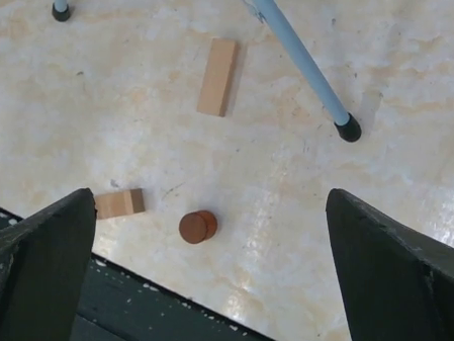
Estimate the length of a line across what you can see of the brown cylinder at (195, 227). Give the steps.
Physical span ≈ 3.8 cm
Edges: (179, 231), (218, 222)
Span in the image = √((218 - 179)² + (231 - 222)²) = 40 px
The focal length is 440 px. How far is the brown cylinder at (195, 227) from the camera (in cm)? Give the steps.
Depth = focal length · physical span / span in the image = 440 · 3.8 / 40 = 41.8 cm
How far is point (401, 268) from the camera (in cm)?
9.0
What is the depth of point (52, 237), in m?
0.109
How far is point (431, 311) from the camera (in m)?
0.078
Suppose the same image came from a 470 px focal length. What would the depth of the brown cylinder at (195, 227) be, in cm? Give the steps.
Depth = focal length · physical span / span in the image = 470 · 3.8 / 40 = 44.6 cm
